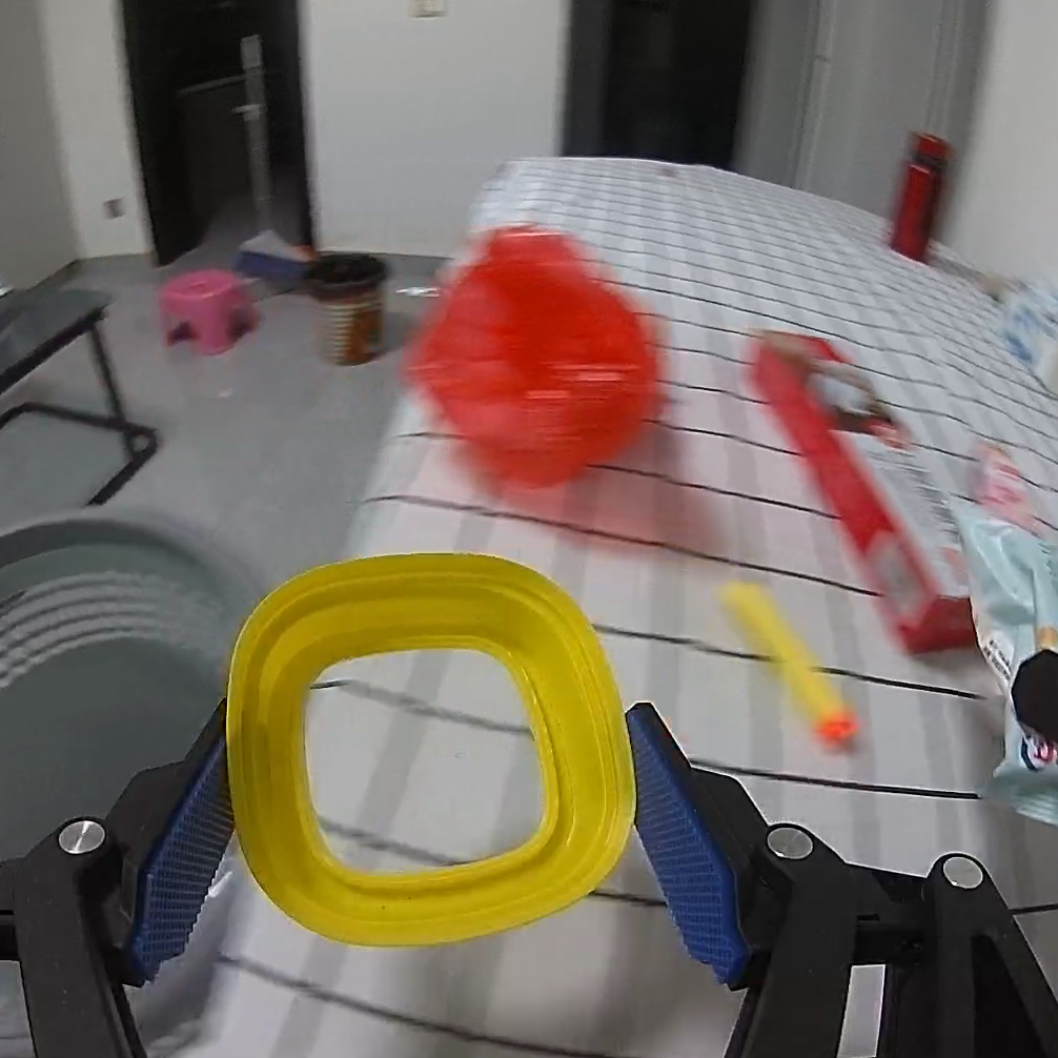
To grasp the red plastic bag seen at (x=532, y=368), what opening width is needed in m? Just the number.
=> 0.093
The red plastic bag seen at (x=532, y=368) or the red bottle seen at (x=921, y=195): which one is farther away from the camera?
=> red bottle
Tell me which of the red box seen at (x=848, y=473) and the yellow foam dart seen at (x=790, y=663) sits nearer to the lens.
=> yellow foam dart
